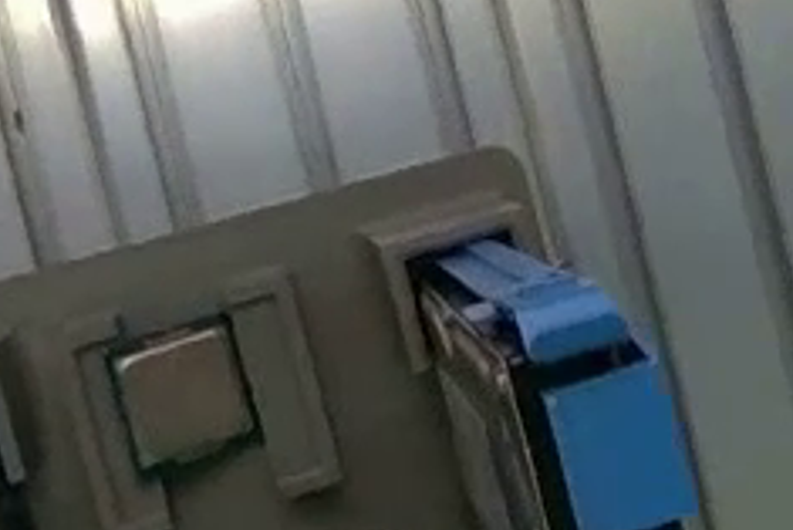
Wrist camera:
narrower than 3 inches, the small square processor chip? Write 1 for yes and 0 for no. 1
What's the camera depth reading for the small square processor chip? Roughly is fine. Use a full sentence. From where the picture was taken, the small square processor chip is about 14 inches away.
